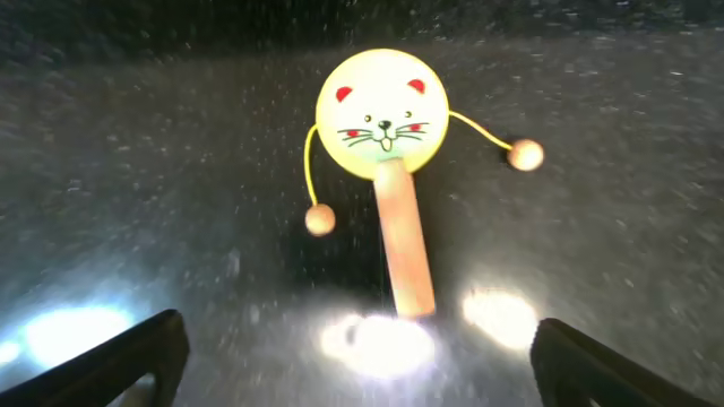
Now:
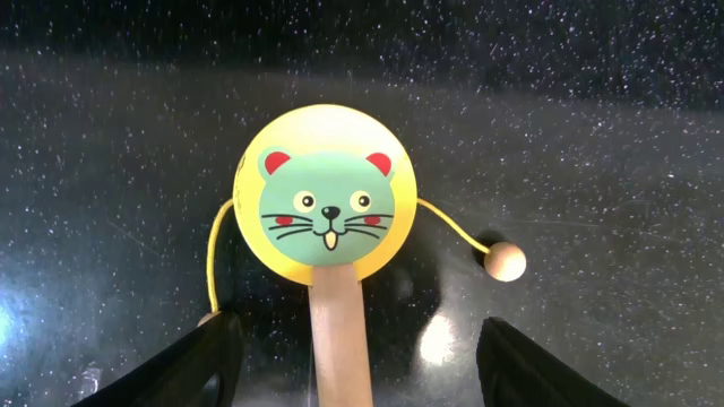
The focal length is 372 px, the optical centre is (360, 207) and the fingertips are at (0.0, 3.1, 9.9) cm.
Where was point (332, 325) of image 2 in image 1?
[391, 199]
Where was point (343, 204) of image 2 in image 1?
[393, 118]
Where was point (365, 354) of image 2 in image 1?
[419, 224]
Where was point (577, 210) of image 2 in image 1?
[587, 111]
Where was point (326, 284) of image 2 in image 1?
[385, 175]
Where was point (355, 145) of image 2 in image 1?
[398, 75]
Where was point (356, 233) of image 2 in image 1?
[405, 137]
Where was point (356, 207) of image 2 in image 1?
[403, 119]
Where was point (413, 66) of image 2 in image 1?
[437, 14]
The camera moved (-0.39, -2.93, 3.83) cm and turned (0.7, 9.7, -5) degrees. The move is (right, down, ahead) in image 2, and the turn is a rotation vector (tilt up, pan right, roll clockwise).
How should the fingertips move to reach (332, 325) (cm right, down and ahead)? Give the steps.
Same point in image 1: (391, 199)
Lens distortion: small
Without the rotation = (391, 199) rotated by (-0.7, -9.7, 5) degrees = (328, 204)
Disparity in y = 204 − 325 = -121 px
Pixels from centre = 204 − 207 = -3 px
Depth = (focal length × move down − pixels from centre × move ahead) ÷ disparity = (372 × (-2.93) − (-3) × 3.83) ÷ (-121) = (-1089.96 − (-11.49)) ÷ (-121) = -1078.47 ÷ (-121) = 8.9 cm
Right of the camera = (x − centre x) × depth ÷ focal length = (332 − 360) × 8.9 ÷ 372 = -0.7 cm
Down from the camera = (y − centre y) × depth ÷ focal length = (325 − 207) × 8.9 ÷ 372 = 2.8 cm
Offset = (right, down, depth) − fingertips = (-0.7, 2.8, 8.9) − (0.0, 3.1, 9.9) = (-0.7, -0.3, -1.0) cm
Between the fingers? yes
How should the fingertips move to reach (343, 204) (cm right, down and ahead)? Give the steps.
Same point in image 1: (393, 118)
Lens distortion: small
Without the rotation = (393, 118) rotated by (-0.7, -9.7, 5) degrees = (337, 123)
Disparity in y = 123 − 204 = -81 px
Pixels from centre = 123 − 207 = -84 px
Depth = (focal length × move down − pixels from centre × move ahead) ÷ disparity = (372 × (-2.93) − (-84) × 3.83) ÷ (-81) = (-1089.96 − (-321.72)) ÷ (-81) = -768.24 ÷ (-81) = 9.5 cm
Right of the camera = (x − centre x) × depth ÷ focal length = (343 − 360) × 9.5 ÷ 372 = -0.4 cm
Down from the camera = (y − centre y) × depth ÷ focal length = (204 − 207) × 9.5 ÷ 372 = -0.1 cm
Offset = (right, down, depth) − fingertips = (-0.4, -0.1, 9.5) − (0.0, 3.1, 9.9) = (-0.4, -3.2, -0.4) cm
Between the fingers? no
